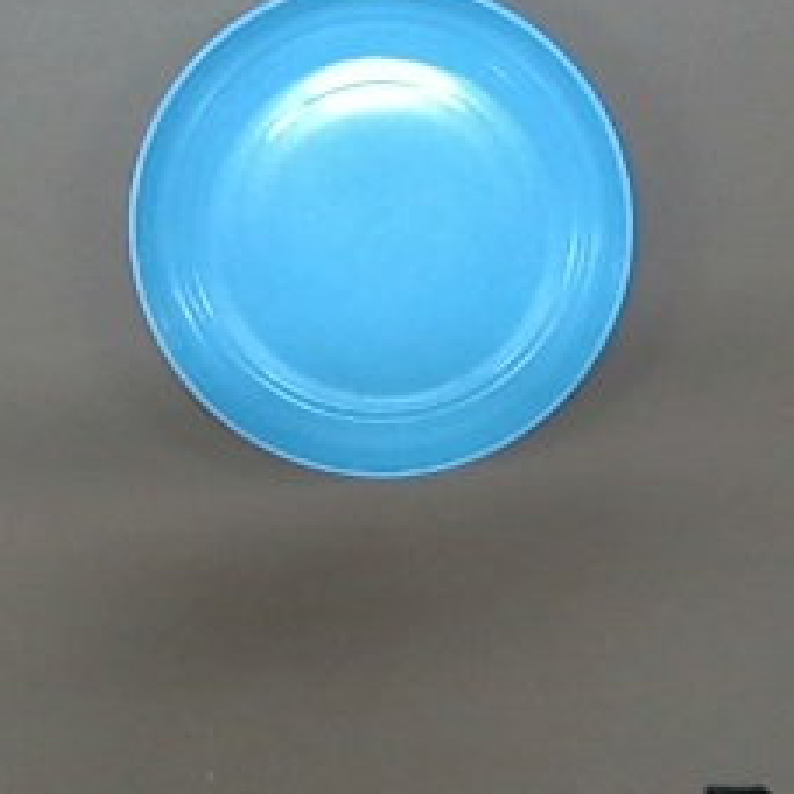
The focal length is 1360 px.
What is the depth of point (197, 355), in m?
0.55
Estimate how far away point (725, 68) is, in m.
0.55
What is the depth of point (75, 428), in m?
0.57
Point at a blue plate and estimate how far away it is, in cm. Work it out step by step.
Pixel: (383, 225)
Edges: (127, 227), (634, 227)
Size in pixels = 634 - 127 = 507 px
Actual size: about 19.9 cm
Depth = focal length * actual size / size in pixels = 1360 * 19.9 / 507 = 53.4 cm
